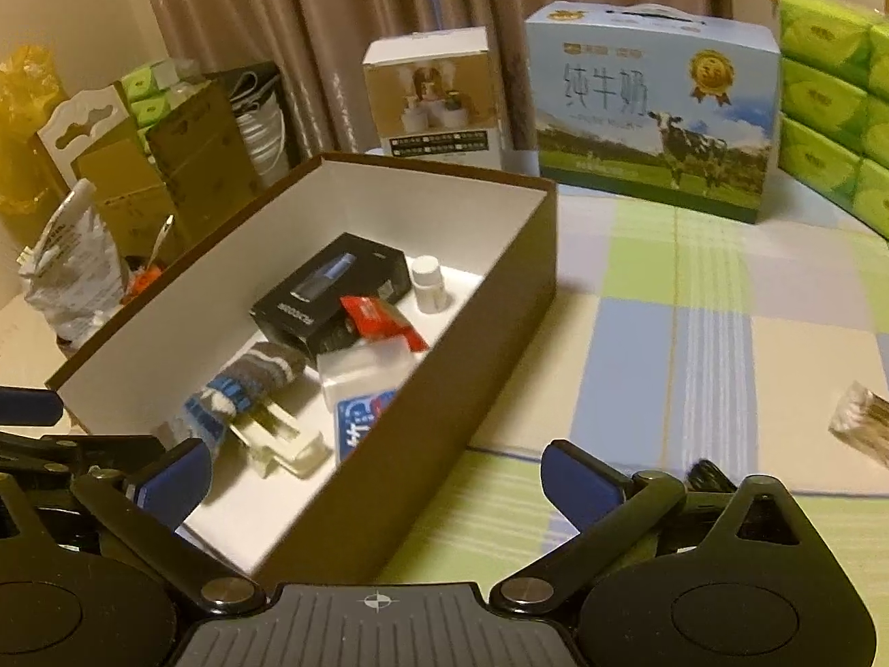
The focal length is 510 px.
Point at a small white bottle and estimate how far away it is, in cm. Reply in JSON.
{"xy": [432, 297], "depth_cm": 43.5}
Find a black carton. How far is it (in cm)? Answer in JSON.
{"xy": [300, 313], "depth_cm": 41.7}
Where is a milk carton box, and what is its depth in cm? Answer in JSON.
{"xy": [656, 103], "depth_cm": 42.3}
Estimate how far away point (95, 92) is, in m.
1.198
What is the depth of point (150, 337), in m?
0.383
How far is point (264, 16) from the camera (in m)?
1.335
